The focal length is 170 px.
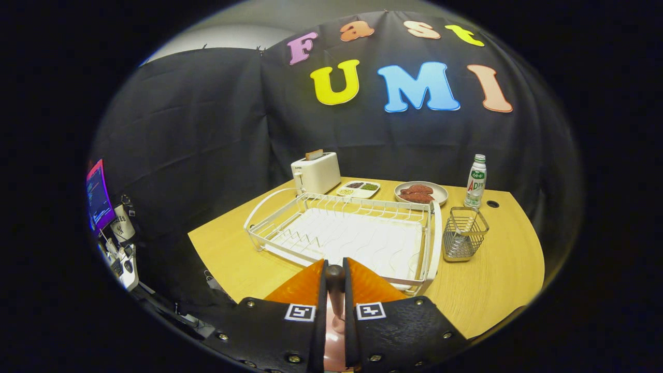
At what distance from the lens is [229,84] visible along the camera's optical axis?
0.72m

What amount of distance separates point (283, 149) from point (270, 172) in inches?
8.77

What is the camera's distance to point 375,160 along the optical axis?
82.4cm

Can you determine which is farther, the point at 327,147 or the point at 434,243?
the point at 327,147

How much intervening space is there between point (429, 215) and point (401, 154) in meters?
0.50

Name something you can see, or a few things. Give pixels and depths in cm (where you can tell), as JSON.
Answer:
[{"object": "spoon", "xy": [334, 289]}, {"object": "small wire basket", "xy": [464, 233]}, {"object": "wooden table", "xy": [496, 269]}, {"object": "white wire dish rack", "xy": [311, 204]}, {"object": "white toaster", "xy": [316, 173], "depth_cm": 63.6}, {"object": "lit screen", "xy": [98, 196]}]

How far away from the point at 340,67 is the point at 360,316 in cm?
107.4

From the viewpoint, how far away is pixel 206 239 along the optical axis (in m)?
0.43

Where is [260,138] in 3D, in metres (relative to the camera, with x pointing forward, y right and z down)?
(1.050, -0.533, -0.440)

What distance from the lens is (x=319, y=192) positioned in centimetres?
67.4

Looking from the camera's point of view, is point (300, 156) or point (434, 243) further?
point (300, 156)

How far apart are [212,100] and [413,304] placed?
4.145 ft

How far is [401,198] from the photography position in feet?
1.84

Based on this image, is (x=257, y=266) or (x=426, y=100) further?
(x=426, y=100)

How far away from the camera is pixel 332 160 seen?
2.422 feet

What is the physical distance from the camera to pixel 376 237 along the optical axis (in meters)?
0.39

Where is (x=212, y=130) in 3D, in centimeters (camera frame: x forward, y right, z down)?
(76.6, -75.8, -44.3)

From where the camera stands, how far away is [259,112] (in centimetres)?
97.8
